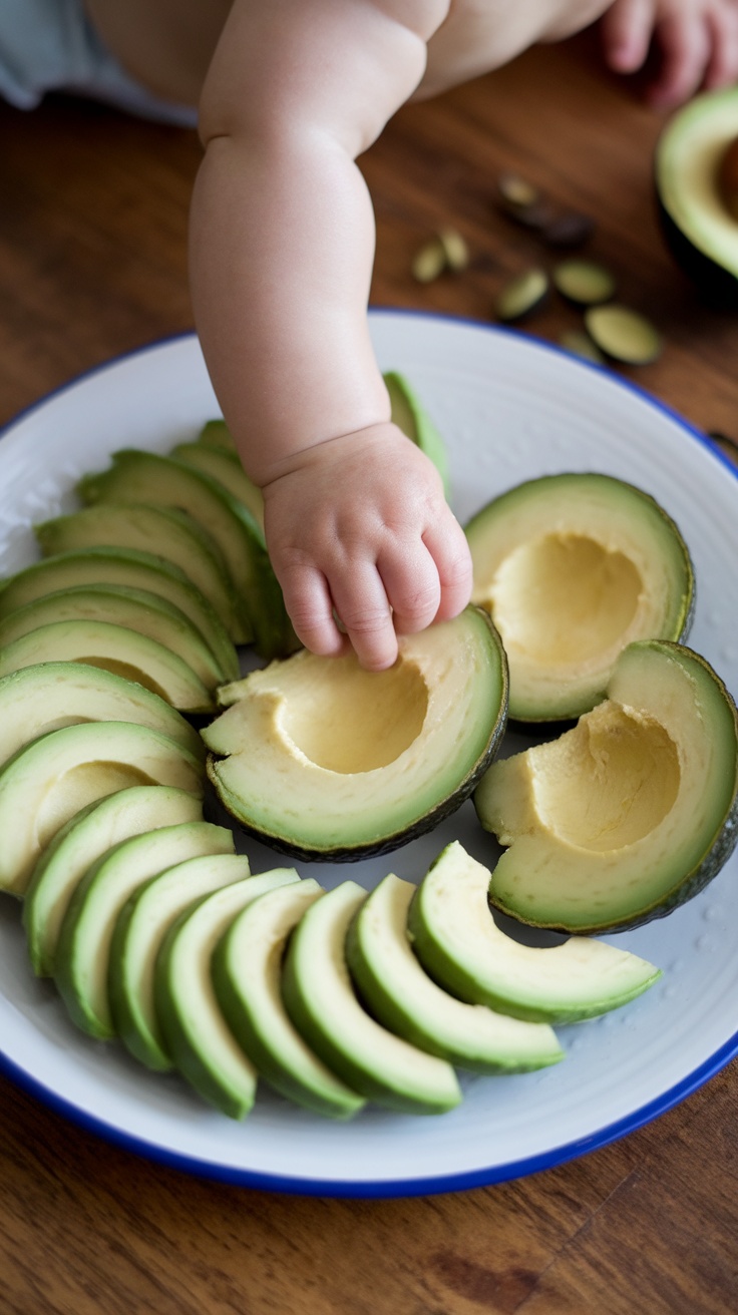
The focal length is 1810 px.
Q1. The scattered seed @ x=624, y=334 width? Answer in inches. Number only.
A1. 0.7

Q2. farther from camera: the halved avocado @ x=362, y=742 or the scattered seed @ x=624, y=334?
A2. scattered seed

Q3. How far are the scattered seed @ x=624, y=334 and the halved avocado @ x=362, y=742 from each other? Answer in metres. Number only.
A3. 0.199

